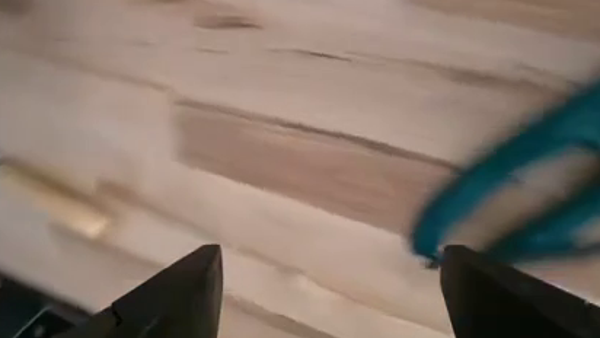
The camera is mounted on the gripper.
So is pixel 573,190 further from the camera than 41 centimeters, would you say?

no

What distance separates pixel 176,149 from the camera? Use cm.

25.6 centimeters

Please estimate how far pixel 370,268 lies from pixel 570,66. Use cm.

13.5 centimeters

Figure out whether pixel 370,268 or pixel 570,66 is nearer the camera.

pixel 570,66

